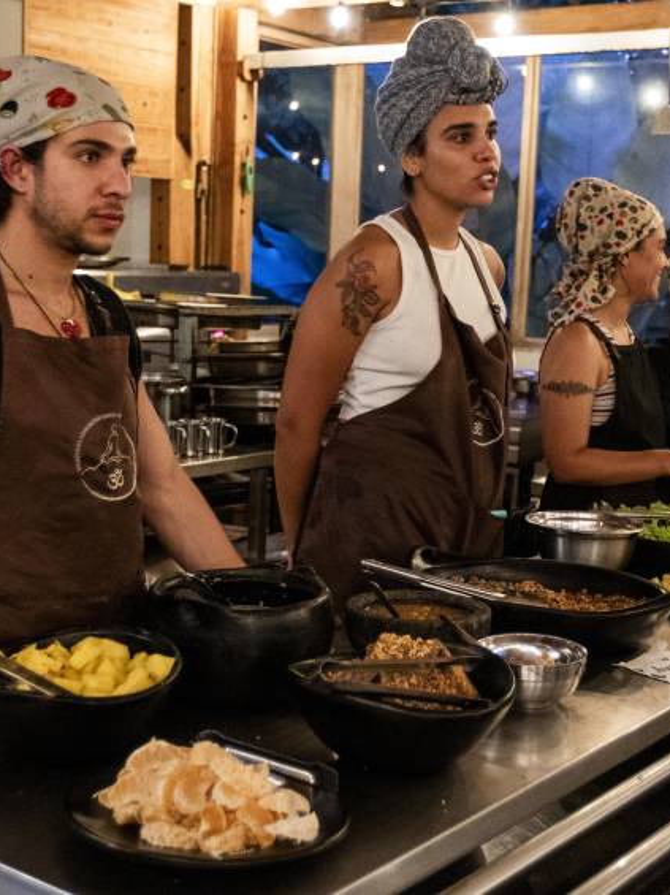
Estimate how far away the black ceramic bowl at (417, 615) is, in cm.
200.8
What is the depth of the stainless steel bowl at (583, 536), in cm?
266.0
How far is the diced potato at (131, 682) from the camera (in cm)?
166.0
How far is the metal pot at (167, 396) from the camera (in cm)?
504.3
